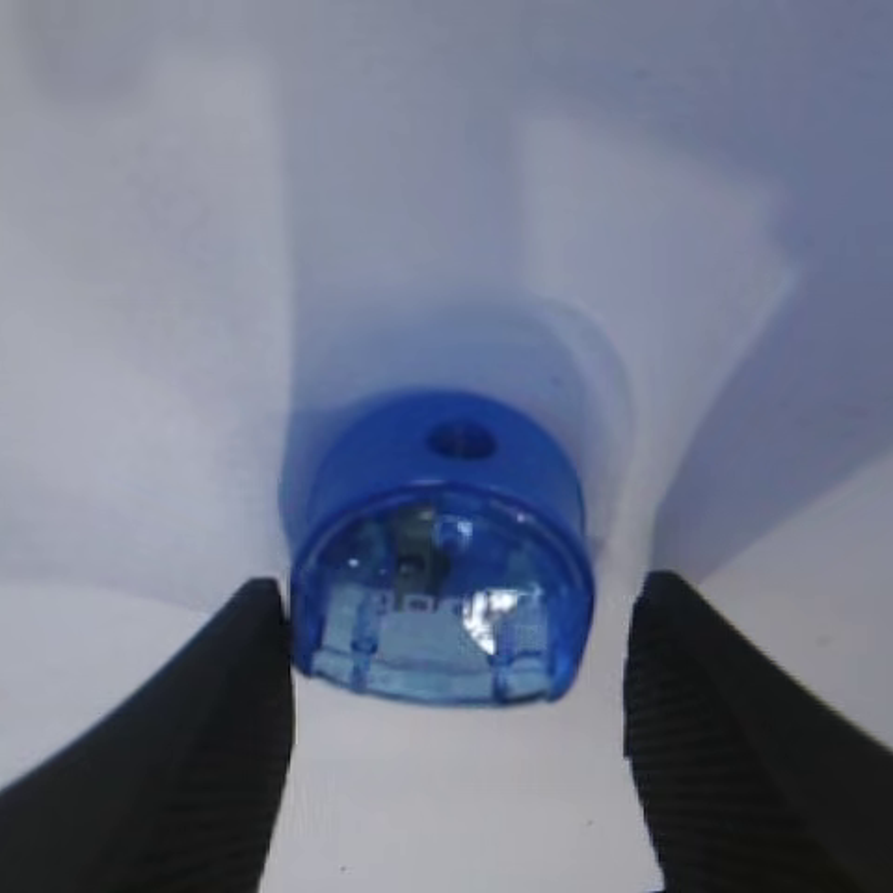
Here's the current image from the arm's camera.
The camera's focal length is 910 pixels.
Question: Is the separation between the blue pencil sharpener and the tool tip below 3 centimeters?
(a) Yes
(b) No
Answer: (a) Yes

